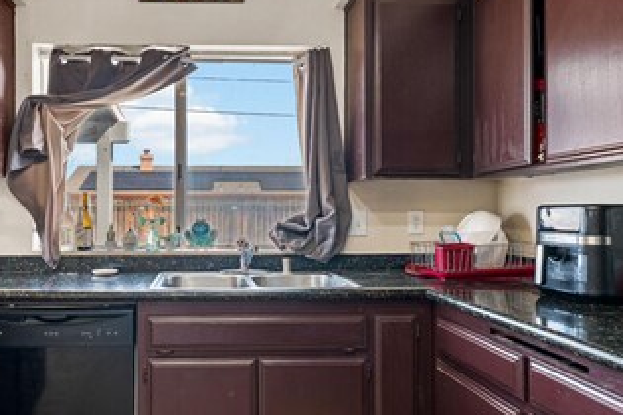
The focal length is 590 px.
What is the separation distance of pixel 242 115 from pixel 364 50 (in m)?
0.70

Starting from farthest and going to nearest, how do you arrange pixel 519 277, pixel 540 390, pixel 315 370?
pixel 519 277 > pixel 315 370 > pixel 540 390

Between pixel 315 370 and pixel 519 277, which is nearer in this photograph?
pixel 315 370

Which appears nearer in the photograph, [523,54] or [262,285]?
[523,54]

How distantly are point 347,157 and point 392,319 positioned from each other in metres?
0.91

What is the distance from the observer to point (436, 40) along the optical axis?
270cm

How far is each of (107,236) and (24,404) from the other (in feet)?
3.13

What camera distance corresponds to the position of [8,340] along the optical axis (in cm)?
206

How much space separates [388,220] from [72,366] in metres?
1.64

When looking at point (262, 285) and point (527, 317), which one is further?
point (262, 285)

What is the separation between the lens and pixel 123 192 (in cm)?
288

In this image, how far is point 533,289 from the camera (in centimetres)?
235

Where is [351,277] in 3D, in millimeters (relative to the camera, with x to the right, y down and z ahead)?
(161, 311, 2672)

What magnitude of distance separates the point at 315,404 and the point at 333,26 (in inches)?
70.5

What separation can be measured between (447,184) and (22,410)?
85.2 inches

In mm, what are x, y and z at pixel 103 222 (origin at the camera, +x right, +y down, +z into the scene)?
(-1049, 75, 2845)

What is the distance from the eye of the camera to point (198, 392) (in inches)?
85.4

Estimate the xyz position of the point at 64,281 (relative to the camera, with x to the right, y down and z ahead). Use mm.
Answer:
(-1041, 313, 2353)

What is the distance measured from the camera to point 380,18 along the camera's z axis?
2659 millimetres

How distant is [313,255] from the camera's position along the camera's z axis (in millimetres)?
2828

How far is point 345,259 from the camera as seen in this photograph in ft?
9.62

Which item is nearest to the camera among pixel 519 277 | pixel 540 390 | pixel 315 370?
pixel 540 390

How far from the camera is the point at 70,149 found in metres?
2.67
